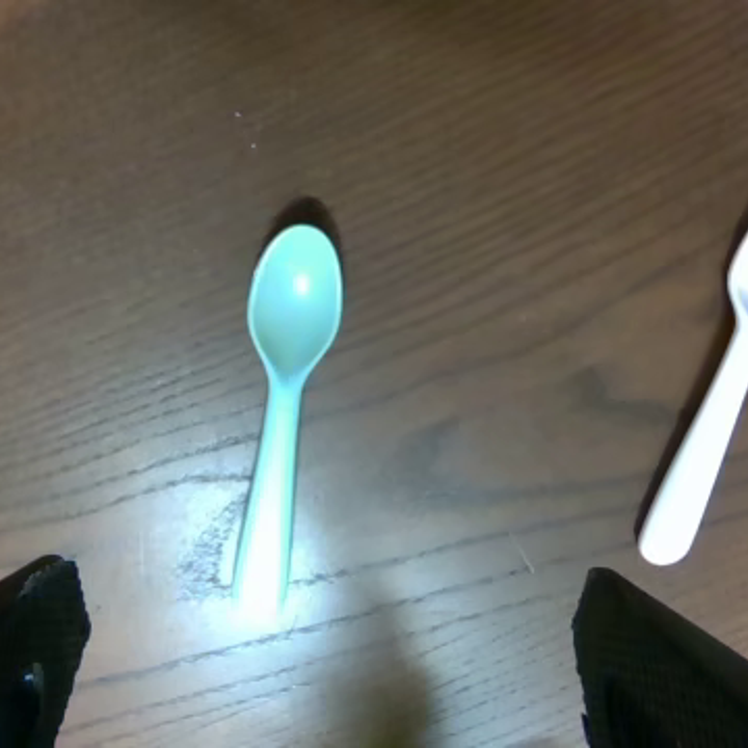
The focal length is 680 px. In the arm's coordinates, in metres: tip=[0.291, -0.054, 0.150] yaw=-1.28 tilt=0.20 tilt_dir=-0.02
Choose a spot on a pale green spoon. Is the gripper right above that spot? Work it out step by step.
Pale green spoon: pixel (281, 416)
Spot straight below the gripper: (295, 369)
Offset right in the image ≈ -0.006 m
Offset up in the image ≈ -0.019 m
Image right, in the arm's axes = (cos(yaw), sin(yaw)) = (cos(-1.28), sin(-1.28)) = (0.287, -0.958)
Image up, in the arm's axes = (-sin(yaw), cos(yaw)) = (0.958, 0.287)
Move = offset right * image right + offset up * image up = -0.006 * (0.287, -0.958) + (-0.019) * (0.958, 0.287) = (-0.020, 0.000) m
Goal = tip + move = (0.291, -0.054) + (-0.020, 0.000) = (0.271, -0.054) m
Length of the move = sqrt((-0.020)^2 + 0.000^2) = 0.02000 m
Lined up (within 0.02 m)? 0.02000 >= 0.02, so no
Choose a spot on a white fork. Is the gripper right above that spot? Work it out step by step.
White fork: pixel (732, 385)
Spot straight below the gripper: (295, 369)
Offset right in the image ≈ 0.164 m
Offset up in the image ≈ -0.009 m
Image right, in the arm's axes = (cos(yaw), sin(yaw)) = (cos(-1.28), sin(-1.28)) = (0.287, -0.958)
Image up, in the arm's axes = (-sin(yaw), cos(yaw)) = (0.958, 0.287)
Move = offset right * image right + offset up * image up = 0.164 * (0.287, -0.958) + (-0.009) * (0.958, 0.287) = (0.038, -0.160) m
Goal = tip + move = (0.291, -0.054) + (0.038, -0.160) = (0.329, -0.214) m
Length of the move = sqrt(0.038^2 + (-0.160)^2) = 0.164 m
Lined up (within 0.02 m)? 0.164 >= 0.02, so no
